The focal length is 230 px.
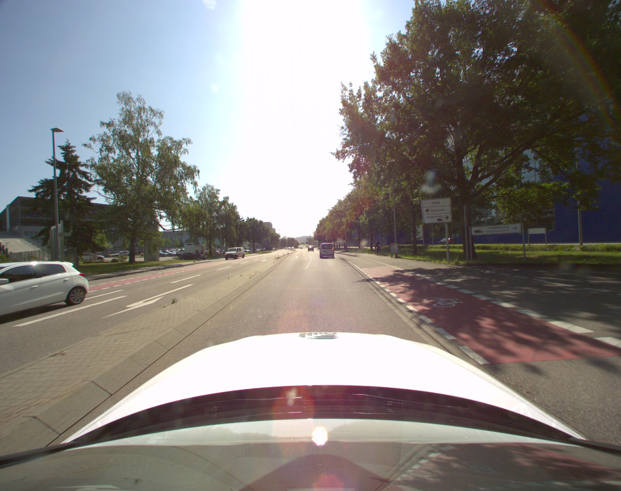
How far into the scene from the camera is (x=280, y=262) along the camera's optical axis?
2157 centimetres

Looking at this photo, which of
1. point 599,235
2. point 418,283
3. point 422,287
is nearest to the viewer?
point 422,287

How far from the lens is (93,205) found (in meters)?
28.9

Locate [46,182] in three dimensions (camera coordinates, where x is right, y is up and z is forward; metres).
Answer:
(-29.29, 6.65, 25.35)

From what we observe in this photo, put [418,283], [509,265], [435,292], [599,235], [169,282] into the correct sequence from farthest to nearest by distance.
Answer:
[599,235], [169,282], [509,265], [418,283], [435,292]

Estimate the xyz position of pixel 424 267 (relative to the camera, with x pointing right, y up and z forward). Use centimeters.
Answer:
(557, -119, 1185)

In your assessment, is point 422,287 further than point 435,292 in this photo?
Yes

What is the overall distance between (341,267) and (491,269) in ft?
27.0

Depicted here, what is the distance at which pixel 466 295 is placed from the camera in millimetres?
5932

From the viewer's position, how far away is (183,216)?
28.2 metres

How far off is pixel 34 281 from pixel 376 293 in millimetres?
9622

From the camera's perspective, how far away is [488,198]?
55.7 feet

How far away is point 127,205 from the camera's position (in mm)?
27171

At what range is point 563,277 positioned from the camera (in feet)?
23.2

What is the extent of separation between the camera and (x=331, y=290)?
7.69 meters

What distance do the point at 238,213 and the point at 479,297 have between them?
66.1m

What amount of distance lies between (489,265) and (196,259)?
3391 centimetres

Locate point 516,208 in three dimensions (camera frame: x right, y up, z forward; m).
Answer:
(16.42, 2.86, 18.89)

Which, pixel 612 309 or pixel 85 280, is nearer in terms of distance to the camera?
pixel 612 309

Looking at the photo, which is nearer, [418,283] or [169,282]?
[418,283]

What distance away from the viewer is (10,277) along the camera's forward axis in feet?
20.0

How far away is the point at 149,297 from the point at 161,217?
90.2 ft

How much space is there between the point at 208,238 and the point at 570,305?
50834 millimetres
